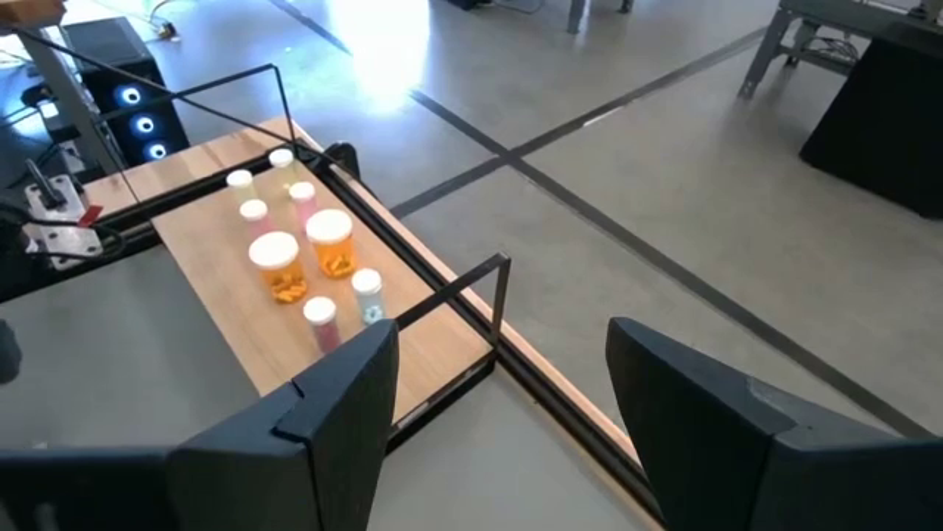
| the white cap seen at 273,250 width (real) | 45 mm |
